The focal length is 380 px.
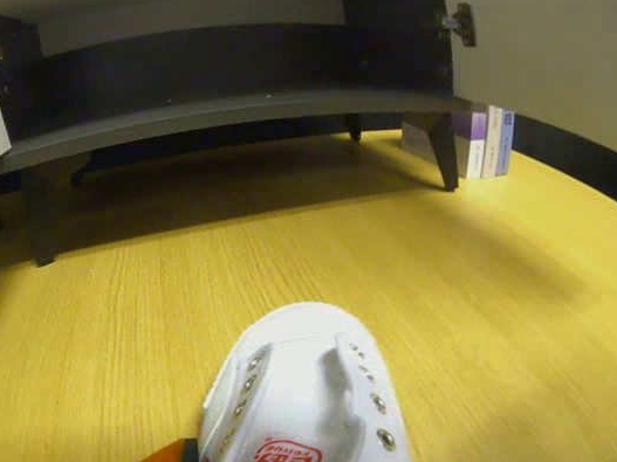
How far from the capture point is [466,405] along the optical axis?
0.588 ft

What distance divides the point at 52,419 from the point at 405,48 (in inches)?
21.95

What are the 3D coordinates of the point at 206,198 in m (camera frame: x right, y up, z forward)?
(-0.117, 0.045, 0.424)

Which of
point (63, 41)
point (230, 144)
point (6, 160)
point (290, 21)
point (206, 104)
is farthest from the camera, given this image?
point (230, 144)

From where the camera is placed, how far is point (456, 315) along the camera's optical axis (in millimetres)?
248

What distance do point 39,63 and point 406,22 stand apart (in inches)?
20.11

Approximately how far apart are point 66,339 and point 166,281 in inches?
3.80

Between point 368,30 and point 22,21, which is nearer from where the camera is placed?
point 22,21

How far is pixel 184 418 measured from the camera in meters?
0.167

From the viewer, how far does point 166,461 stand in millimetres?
102

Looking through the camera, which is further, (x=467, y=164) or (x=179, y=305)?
(x=467, y=164)

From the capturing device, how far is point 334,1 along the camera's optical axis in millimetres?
532

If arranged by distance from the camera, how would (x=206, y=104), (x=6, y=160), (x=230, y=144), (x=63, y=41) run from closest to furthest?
1. (x=6, y=160)
2. (x=206, y=104)
3. (x=63, y=41)
4. (x=230, y=144)

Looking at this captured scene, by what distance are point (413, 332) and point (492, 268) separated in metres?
0.121

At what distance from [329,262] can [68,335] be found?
8.38 inches

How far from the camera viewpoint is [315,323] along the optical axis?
0.185 m

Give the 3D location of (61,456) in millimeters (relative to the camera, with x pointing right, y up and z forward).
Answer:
(-121, -135, 129)

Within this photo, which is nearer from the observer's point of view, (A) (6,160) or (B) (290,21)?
(A) (6,160)

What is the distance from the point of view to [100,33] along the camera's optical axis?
1.410 feet

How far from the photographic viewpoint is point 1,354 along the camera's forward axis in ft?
0.618

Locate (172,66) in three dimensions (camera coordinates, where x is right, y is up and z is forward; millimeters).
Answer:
(-186, 293, 496)

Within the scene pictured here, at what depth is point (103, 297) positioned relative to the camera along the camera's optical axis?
25.7 cm

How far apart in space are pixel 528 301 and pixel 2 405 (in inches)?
15.27
